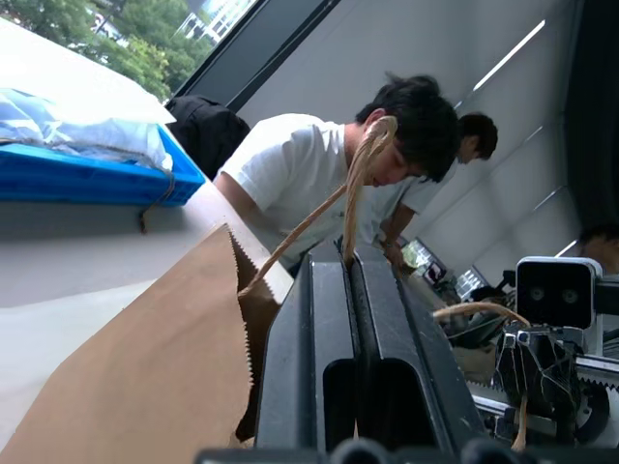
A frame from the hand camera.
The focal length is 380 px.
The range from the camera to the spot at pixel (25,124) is 0.301 m.
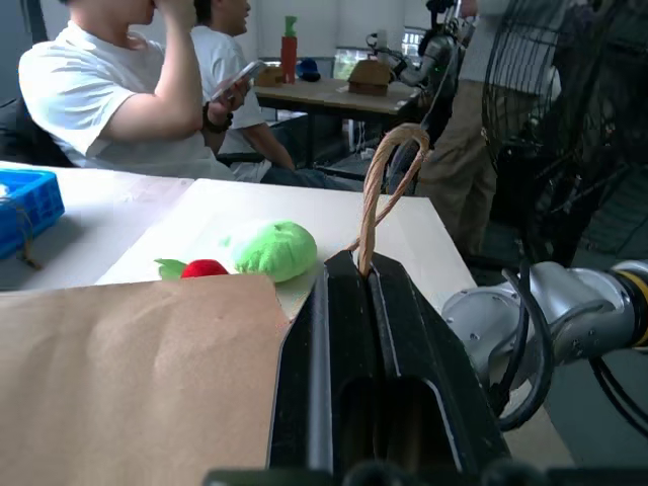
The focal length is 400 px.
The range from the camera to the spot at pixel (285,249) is 0.378 m.
